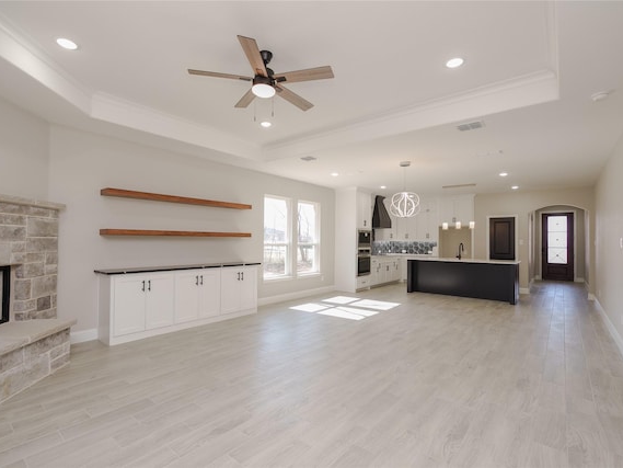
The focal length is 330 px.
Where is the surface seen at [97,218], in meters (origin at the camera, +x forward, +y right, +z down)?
(4.30, -2.81, -0.20)

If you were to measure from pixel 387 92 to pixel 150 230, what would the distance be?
11.7 ft

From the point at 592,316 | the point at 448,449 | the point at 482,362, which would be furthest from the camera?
the point at 592,316

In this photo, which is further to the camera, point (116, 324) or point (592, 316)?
point (592, 316)

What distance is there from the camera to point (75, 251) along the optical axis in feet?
13.4

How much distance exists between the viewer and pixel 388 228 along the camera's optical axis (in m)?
10.7

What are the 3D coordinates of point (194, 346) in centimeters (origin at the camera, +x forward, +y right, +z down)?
(405, -144, 138)

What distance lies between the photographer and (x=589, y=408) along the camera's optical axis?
8.89 ft

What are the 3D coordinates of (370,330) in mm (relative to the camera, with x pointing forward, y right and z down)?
(4874, 856, 1400)

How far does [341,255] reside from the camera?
861 cm

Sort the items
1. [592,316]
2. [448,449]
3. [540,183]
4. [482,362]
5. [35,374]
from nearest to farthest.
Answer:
[448,449] < [35,374] < [482,362] < [592,316] < [540,183]

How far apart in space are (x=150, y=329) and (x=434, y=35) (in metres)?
4.55

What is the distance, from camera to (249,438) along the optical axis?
2204 mm

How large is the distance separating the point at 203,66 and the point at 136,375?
303cm

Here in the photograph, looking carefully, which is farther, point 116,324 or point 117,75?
point 116,324

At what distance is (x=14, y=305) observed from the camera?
344 cm

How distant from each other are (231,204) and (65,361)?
319 centimetres

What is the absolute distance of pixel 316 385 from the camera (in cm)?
304

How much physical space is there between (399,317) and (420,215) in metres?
5.46

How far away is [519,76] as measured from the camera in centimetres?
328

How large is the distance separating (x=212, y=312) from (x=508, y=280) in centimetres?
602

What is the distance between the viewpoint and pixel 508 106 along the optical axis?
3471 millimetres

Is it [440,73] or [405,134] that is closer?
[440,73]
